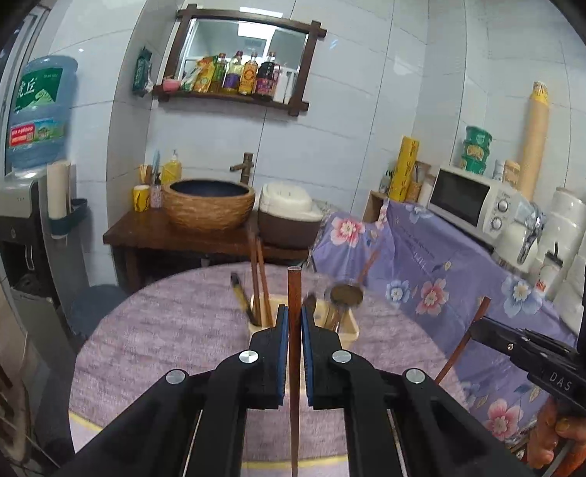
The spot at pixel x=195, y=270 has a depth from the camera of 597 mm.
Checking the spot at pixel x=315, y=78 against the spot at pixel x=494, y=259, the farther from the camera turns out to be the spot at pixel x=315, y=78.
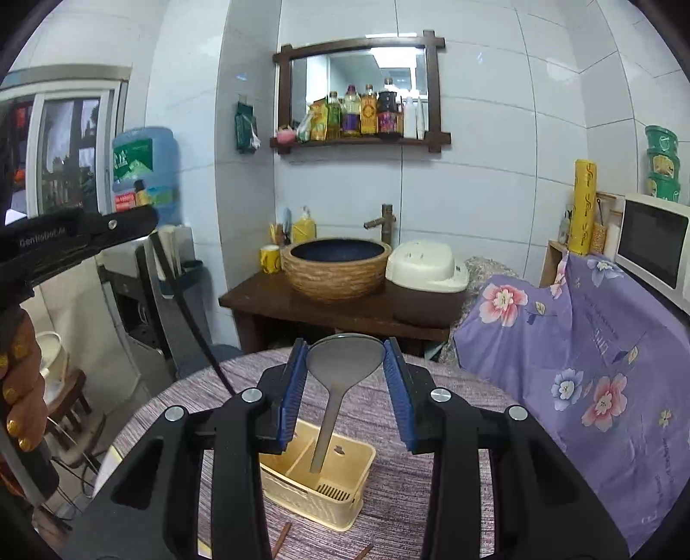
The spot at pixel x=349, y=193 has a depth from the camera of 1105 mm.
Checking the spot at pixel x=407, y=393 against the spot at pixel x=236, y=217, the farther from the camera turns out to be the spot at pixel x=236, y=217.
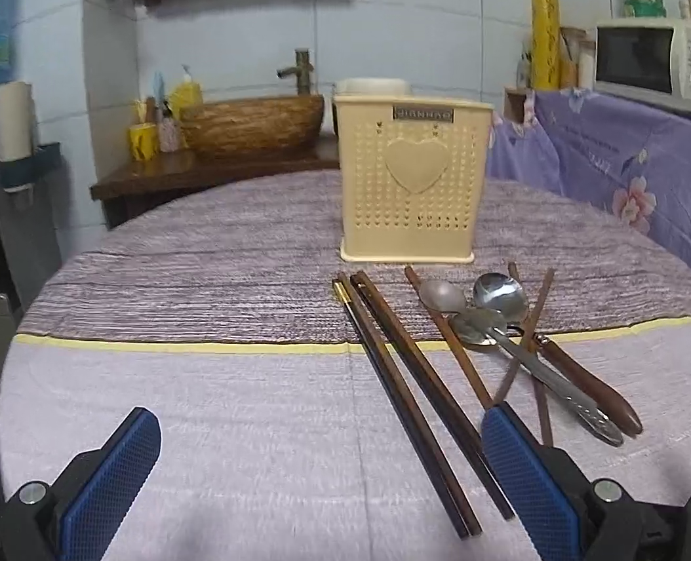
The spot at pixel x=197, y=510 has a depth from the camera of 153 mm.
Checking the spot at pixel x=222, y=278 against the spot at pixel x=476, y=2, the farther from the camera turns out to be the spot at pixel x=476, y=2.
